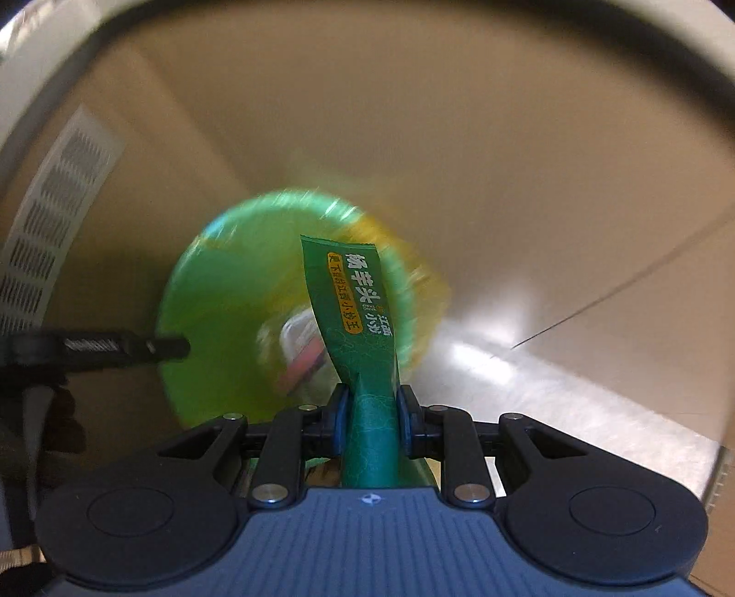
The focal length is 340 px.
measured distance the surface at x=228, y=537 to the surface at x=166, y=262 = 448 mm
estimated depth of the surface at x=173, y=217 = 373 mm
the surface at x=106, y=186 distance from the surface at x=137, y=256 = 105 mm
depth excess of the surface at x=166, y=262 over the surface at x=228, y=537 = 356 mm
